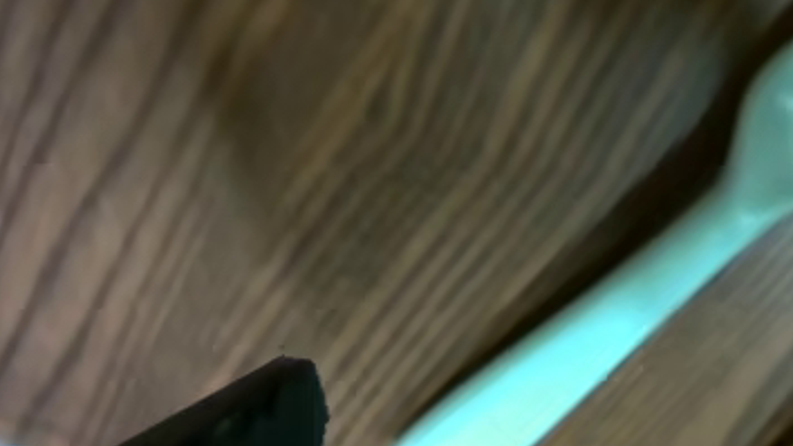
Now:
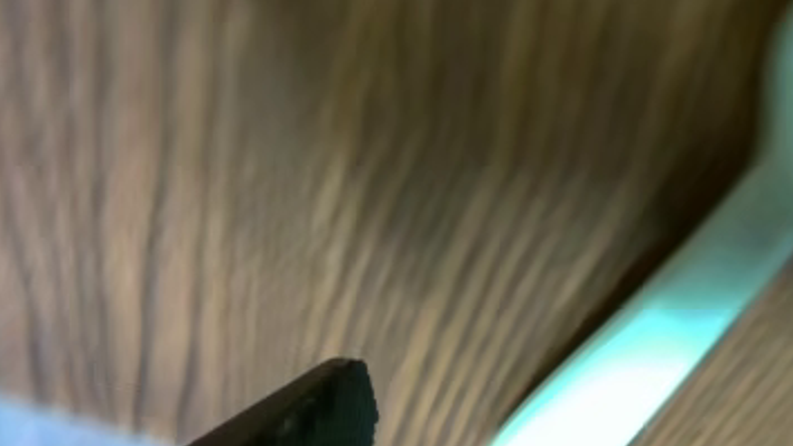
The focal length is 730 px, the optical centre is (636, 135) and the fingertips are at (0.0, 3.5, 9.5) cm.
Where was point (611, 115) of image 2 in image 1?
[589, 139]
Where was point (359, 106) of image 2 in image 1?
[364, 103]
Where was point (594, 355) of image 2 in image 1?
[525, 353]
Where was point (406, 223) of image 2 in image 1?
[373, 216]
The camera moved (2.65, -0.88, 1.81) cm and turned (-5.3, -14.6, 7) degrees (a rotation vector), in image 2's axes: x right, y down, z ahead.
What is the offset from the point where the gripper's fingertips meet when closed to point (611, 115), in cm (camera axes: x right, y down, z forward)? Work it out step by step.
In image 1: (589, 139)
Lens distortion: small
Corrected for the turn = (589, 139) rotated by (5.3, 14.6, -7) degrees = (773, 65)
Shift in x = 773 − 611 = 162 px
Pixels from centre = 773 − 636 = 137 px
Depth = (focal length × move right − pixels from centre × move ahead) / shift = (730 × 2.65 − 137 × 1.81) / 162 = (1934.5 − 247.97) / 162 = 1686.53 / 162 = 10.4 cm
Right of the camera = (x − centre x) × depth / focal length = (611 − 636) × 10.4 / 730 = -0.4 cm
Down from the camera = (y − centre y) × depth / focal length = (115 − 135) × 10.4 / 730 = -0.3 cm
From the fingertips = (right, down, depth) − fingertips = (-0.4, -0.3, 10.4) − (0.0, 3.5, 9.5) = (-0.4, -3.8, 0.9) cm
Would the fingertips close on that exact spot? no
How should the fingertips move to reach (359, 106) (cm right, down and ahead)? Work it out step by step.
In image 1: (364, 103)
Lens distortion: small
Corrected for the turn = (364, 103) rotated by (5.3, 14.6, -7) degrees = (554, 59)
Shift in x = 554 − 359 = 195 px
Pixels from centre = 554 − 636 = -82 px
Depth = (focal length × move right − pixels from centre × move ahead) / shift = (730 × 2.65 − (-82) × 1.81) / 195 = (1934.5 − (-148.42)) / 195 = 2082.92 / 195 = 10.7 cm
Right of the camera = (x − centre x) × depth / focal length = (359 − 636) × 10.7 / 730 = -4.1 cm
Down from the camera = (y − centre y) × depth / focal length = (106 − 135) × 10.7 / 730 = -0.4 cm
From the fingertips = (right, down, depth) − fingertips = (-4.1, -0.4, 10.7) − (0.0, 3.5, 9.5) = (-4.1, -3.9, 1.2) cm
Would the fingertips close on that exact spot? no
